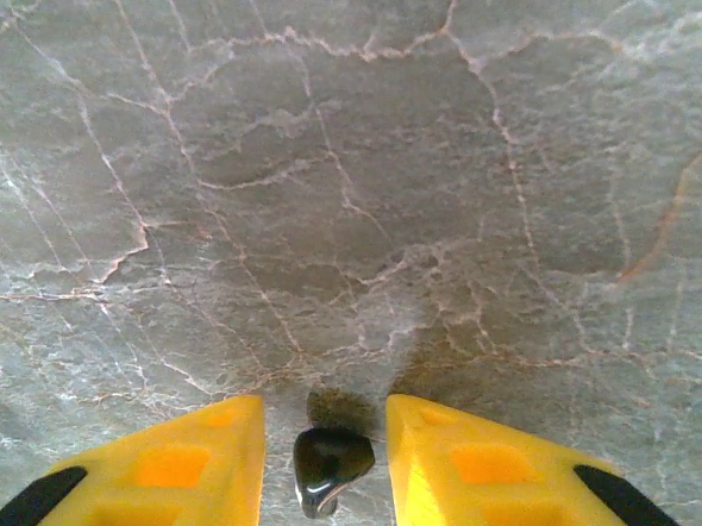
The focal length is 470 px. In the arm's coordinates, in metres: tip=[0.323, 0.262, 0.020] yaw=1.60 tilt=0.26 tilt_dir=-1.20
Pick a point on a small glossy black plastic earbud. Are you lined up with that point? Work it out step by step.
Small glossy black plastic earbud: pixel (328, 465)
Going straight down, the gripper lands at: (330, 409)
Error right in the picture: about 0.002 m
Error up in the picture: about -0.008 m
Picture right, in the arm's axes = (cos(yaw), sin(yaw)) = (cos(1.60), sin(1.60)) = (-0.029, 1.000)
Picture up, in the arm's axes = (-sin(yaw), cos(yaw)) = (-1.000, -0.029)
Move = error right * picture right + error up * picture up = 0.002 * (-0.029, 1.000) + (-0.008) * (-1.000, -0.029) = (0.008, 0.002) m
New position = tip + move = (0.323, 0.262) + (0.008, 0.002) = (0.331, 0.264) m
Distance to move = sqrt(0.008^2 + 0.002^2) = 0.008 m
Lined up (within 0.02 m)? 0.008 < 0.02, so yes
